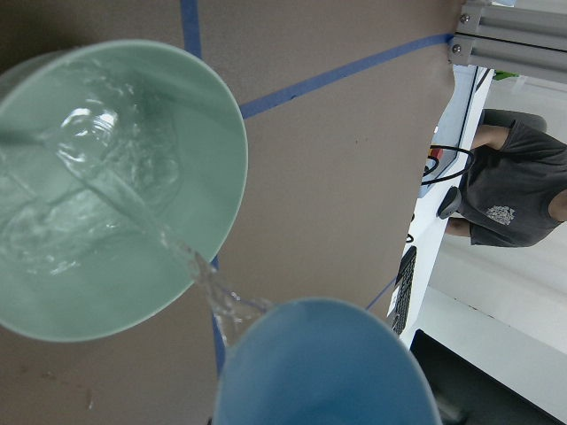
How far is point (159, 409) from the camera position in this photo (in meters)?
0.299

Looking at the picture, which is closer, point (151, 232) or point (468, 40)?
point (151, 232)

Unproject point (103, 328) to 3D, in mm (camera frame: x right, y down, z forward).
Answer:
(-74, 48, 169)

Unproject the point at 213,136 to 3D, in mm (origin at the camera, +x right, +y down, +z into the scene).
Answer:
(-32, -35, 190)

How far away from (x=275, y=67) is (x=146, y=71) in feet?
0.352

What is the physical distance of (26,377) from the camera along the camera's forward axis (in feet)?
0.648

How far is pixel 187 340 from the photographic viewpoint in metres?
0.293

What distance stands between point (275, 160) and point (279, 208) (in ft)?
0.145

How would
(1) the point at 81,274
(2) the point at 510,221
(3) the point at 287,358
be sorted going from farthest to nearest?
(2) the point at 510,221 → (1) the point at 81,274 → (3) the point at 287,358

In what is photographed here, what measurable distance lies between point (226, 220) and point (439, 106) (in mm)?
420

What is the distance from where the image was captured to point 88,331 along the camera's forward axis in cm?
16.3

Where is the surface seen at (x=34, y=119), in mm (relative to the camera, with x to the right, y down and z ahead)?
(-92, -34, 152)

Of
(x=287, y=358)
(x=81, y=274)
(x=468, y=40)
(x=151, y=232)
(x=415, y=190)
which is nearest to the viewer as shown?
(x=287, y=358)

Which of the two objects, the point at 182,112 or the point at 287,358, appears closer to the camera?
the point at 287,358

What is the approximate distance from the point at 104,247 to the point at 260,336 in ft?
0.299

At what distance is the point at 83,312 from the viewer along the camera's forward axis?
0.550ft

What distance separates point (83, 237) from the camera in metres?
0.185

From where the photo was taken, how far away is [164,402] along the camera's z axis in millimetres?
300

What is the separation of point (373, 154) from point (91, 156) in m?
0.307

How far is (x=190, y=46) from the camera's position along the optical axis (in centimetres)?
20.0

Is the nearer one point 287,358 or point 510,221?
point 287,358

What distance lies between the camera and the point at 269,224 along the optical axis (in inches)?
12.60
